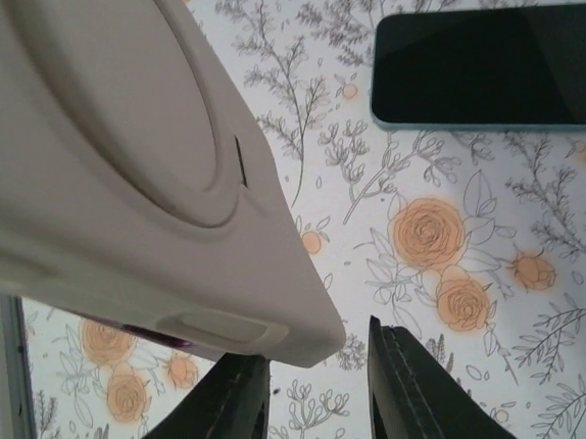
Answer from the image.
the phone seen at (543, 66) left/right of gripper: Right
the phone seen at (543, 66) distance along gripper axis: 174 millimetres
